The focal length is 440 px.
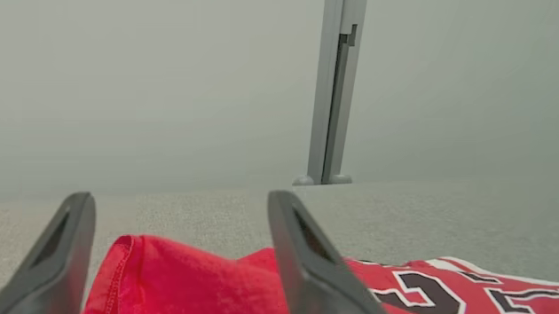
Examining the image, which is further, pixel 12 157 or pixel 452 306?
pixel 12 157

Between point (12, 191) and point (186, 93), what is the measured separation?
0.33 meters

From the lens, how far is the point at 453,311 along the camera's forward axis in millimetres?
254

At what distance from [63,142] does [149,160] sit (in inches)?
5.61

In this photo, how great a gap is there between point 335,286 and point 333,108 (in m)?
0.71

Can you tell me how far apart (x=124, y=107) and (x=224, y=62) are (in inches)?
6.83

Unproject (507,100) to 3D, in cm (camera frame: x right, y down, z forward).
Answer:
(38.9, -9.8, 84.3)

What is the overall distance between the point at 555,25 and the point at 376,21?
0.999 feet

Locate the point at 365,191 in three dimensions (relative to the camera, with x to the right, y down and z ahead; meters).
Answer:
(0.088, 0.037, 0.492)

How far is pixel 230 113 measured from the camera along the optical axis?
716 mm

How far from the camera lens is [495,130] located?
865mm

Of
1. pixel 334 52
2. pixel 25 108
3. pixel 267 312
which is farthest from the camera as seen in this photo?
pixel 334 52

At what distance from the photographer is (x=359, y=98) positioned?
779 millimetres

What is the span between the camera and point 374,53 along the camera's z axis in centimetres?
75.3

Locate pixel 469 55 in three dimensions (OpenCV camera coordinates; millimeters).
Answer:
(311, -169, 793)

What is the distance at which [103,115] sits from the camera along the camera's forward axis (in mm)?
656

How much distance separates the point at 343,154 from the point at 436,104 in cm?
17.8

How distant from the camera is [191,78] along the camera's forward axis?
2.211ft

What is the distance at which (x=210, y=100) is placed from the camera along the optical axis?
2.288 ft

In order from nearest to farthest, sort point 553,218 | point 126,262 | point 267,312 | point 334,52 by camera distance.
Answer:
1. point 267,312
2. point 126,262
3. point 553,218
4. point 334,52

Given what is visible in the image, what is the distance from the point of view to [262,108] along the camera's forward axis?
72.8cm

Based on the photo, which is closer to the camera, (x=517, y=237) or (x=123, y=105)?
(x=517, y=237)

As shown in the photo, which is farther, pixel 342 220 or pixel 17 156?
pixel 17 156
